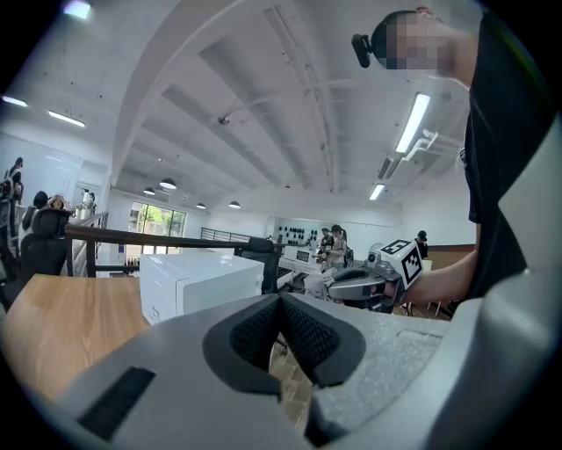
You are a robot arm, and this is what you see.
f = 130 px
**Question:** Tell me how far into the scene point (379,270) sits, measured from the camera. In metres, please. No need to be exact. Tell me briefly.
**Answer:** About 0.2m from the camera.

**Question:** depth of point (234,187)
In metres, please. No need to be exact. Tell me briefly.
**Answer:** That's 6.2m.

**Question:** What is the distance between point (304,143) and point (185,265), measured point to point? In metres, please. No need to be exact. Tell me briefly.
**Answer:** They're about 3.6m apart.

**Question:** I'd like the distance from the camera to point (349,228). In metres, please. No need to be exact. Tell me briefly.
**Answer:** Maybe 5.0m.

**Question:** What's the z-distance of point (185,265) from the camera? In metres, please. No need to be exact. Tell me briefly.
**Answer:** I'd say 0.4m.

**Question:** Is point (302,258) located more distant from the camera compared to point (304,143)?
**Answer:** No.

